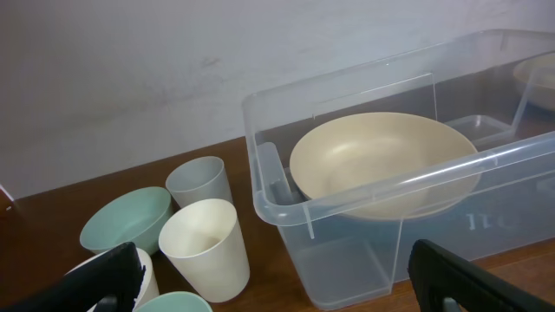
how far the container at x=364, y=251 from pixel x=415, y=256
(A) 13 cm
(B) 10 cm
A

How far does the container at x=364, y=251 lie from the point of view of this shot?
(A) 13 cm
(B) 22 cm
B

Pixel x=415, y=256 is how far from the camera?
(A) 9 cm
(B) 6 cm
A

